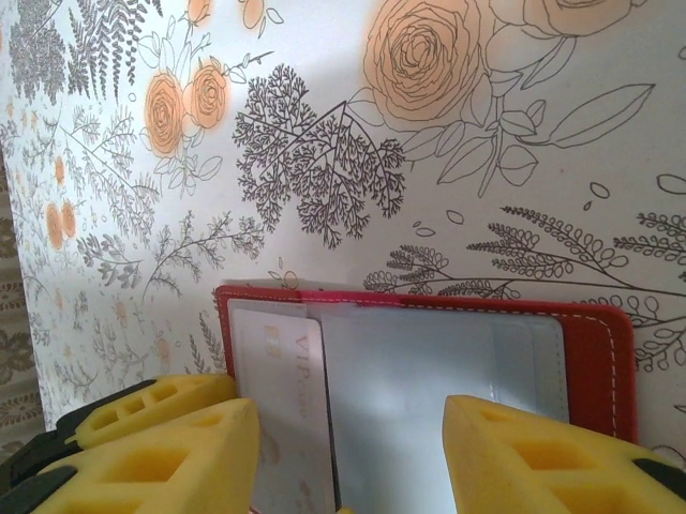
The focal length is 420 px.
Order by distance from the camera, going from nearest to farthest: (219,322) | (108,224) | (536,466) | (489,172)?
(536,466)
(489,172)
(219,322)
(108,224)

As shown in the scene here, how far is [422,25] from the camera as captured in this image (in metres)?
0.112

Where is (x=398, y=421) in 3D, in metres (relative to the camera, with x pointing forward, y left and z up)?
(0.127, -0.016, -0.050)

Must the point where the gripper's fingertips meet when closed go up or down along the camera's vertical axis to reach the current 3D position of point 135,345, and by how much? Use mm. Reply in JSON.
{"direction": "down", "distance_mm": 22}

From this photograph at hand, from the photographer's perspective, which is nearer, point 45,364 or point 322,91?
point 322,91

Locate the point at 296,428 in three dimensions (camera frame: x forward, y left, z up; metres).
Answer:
(0.159, 0.019, -0.066)

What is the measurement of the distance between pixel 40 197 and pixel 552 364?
16.82 inches

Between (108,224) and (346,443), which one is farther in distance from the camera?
(108,224)

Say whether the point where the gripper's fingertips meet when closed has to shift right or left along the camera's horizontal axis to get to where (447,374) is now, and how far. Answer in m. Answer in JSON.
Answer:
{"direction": "right", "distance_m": 0.027}

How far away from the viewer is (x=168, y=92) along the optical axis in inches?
7.95

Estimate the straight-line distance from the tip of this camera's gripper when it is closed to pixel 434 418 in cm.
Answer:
3.7

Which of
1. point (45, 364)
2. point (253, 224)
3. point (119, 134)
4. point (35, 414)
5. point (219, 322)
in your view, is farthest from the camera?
point (35, 414)

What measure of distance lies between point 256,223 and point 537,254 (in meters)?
0.109

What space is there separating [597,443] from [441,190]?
0.070 metres

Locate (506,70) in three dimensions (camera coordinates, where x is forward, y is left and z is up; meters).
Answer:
(0.100, -0.039, 0.045)

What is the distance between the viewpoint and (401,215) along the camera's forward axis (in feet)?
0.409

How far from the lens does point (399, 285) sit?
0.128 metres

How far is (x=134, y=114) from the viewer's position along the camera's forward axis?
0.750ft

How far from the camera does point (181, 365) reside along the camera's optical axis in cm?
23.1

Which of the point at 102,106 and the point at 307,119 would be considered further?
the point at 102,106

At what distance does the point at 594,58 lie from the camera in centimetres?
8.8

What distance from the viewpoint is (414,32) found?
114 millimetres

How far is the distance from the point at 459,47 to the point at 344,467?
5.30 inches

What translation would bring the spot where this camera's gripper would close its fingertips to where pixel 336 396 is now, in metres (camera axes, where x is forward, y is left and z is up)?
(0.049, 0.005, -0.012)

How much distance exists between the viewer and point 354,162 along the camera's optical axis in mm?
134

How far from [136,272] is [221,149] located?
0.118 m

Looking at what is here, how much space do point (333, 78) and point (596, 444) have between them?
11.9cm
